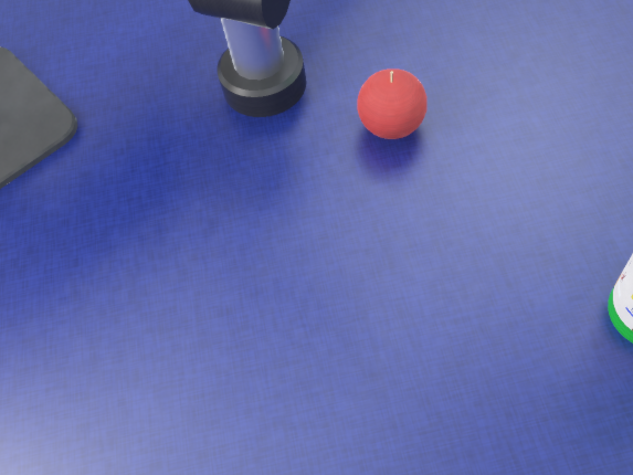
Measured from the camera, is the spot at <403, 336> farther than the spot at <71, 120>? No
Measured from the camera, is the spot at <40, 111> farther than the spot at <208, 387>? Yes
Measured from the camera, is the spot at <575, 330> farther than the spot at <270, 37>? No
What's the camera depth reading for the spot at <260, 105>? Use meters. 0.63 m
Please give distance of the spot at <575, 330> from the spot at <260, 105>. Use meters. 0.33 m
